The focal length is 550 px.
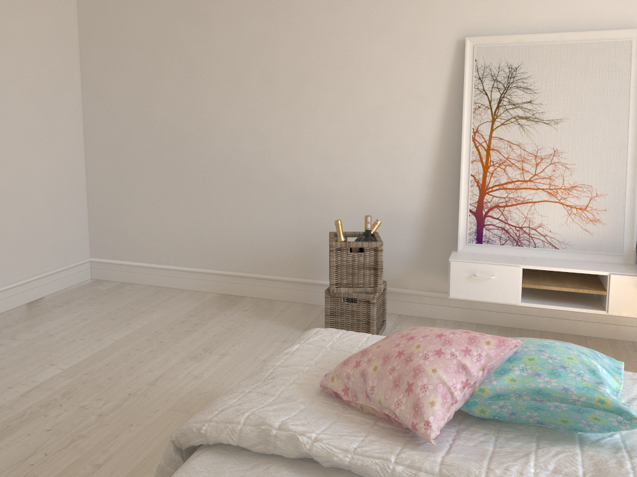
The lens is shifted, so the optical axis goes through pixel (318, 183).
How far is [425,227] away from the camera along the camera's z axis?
3.20 m

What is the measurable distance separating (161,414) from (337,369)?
1202 mm

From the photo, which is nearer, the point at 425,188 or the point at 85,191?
the point at 425,188

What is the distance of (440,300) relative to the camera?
10.5 ft

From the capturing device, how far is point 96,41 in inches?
150

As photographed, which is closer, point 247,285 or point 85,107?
point 247,285

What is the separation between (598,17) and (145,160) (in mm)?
2876

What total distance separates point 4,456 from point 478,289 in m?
2.15

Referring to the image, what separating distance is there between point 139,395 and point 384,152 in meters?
1.81

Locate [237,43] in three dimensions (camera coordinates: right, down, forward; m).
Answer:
(-0.51, -0.88, 3.46)

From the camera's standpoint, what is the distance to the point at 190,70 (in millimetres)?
3591

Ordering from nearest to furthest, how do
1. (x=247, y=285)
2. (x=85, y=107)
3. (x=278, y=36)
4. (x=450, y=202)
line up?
1. (x=450, y=202)
2. (x=278, y=36)
3. (x=247, y=285)
4. (x=85, y=107)

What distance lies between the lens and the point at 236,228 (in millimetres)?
3610

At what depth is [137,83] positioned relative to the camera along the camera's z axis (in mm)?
3739

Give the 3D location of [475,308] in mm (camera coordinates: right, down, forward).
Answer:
(899, 717, 3142)

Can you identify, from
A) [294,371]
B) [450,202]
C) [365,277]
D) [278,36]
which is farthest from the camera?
[278,36]

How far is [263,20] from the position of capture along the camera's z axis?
3.38 metres

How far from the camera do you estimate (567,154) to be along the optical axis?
282 cm

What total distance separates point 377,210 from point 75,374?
1801 millimetres

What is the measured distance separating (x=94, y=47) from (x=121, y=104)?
44 cm

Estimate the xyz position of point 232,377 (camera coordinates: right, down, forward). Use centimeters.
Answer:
(-39, 88, 250)

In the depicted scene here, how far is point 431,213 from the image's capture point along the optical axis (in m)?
3.17

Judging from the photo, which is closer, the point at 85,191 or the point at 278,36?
the point at 278,36
